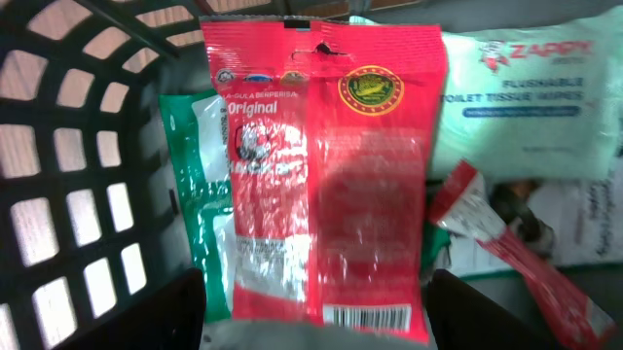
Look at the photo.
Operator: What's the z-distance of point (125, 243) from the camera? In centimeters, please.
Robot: Close to 17.1 cm.
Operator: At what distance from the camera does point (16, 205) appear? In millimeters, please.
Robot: That's 122 mm.
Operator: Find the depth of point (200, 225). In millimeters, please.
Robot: It's 190 mm away.
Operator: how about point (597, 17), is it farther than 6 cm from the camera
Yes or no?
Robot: yes
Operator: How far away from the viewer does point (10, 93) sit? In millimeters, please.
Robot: The camera is 120 mm from point (10, 93).
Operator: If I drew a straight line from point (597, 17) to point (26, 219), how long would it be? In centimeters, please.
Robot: roughly 26.7 cm
